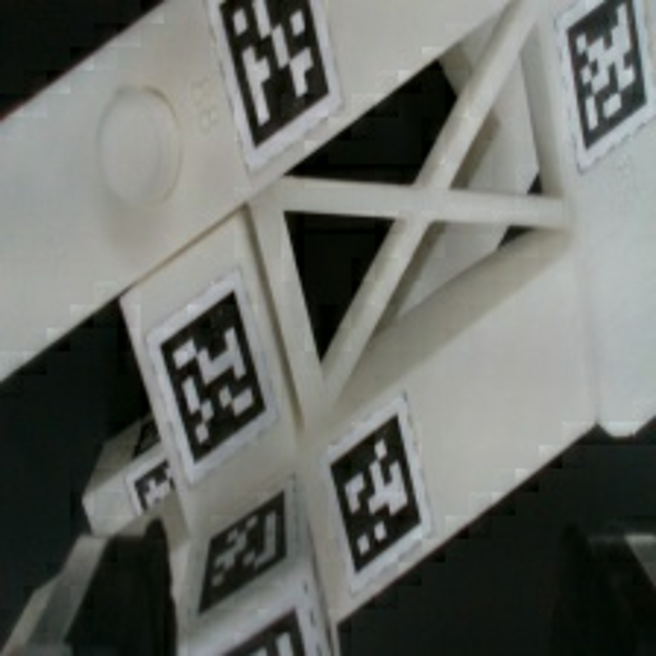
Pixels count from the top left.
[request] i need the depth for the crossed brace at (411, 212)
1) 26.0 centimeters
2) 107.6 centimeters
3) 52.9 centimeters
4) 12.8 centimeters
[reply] 4
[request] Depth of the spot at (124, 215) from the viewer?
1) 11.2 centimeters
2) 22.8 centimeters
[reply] 1
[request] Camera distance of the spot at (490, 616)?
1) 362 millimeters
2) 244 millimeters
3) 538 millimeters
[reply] 2
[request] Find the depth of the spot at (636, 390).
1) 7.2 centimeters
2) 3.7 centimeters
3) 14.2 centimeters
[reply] 3
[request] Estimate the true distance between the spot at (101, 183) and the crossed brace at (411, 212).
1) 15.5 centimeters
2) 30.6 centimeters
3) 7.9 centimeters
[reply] 3
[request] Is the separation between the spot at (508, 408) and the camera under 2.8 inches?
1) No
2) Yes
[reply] 1
